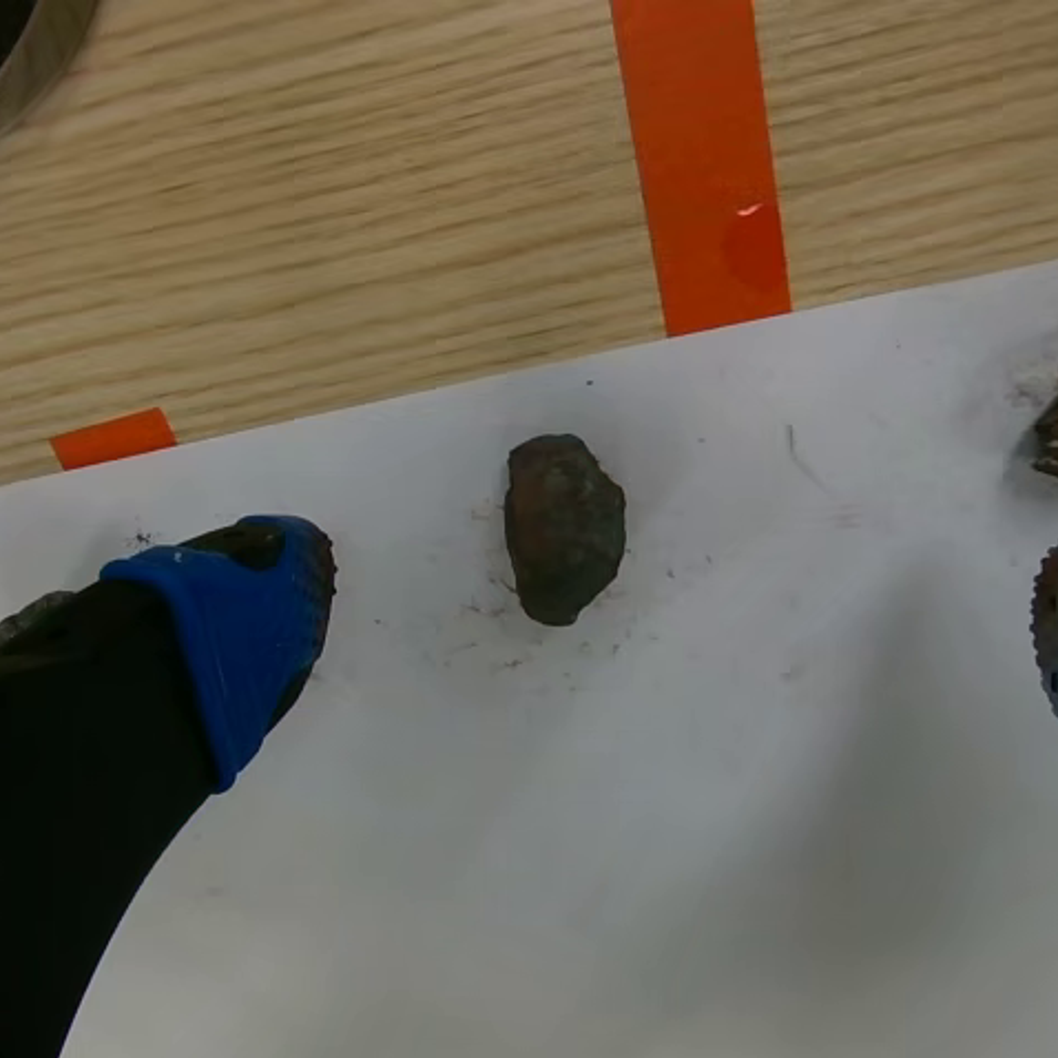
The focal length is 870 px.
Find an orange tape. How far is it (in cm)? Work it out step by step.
Position in the image: (700, 156)
Edge pixels: (638, 169), (772, 151)
Size in the image = sqrt((772 - 638)^2 + (169 - 151)^2) = 135 px
Physical size ≈ 2.0 cm
Depth = focal length * physical size / size in the image = 870 * 2.0 / 135 = 12.9 cm
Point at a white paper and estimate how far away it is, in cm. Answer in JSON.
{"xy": [755, 888], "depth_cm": 17.6}
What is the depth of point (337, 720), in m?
0.16
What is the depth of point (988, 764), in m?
0.17
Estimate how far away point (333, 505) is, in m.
0.15
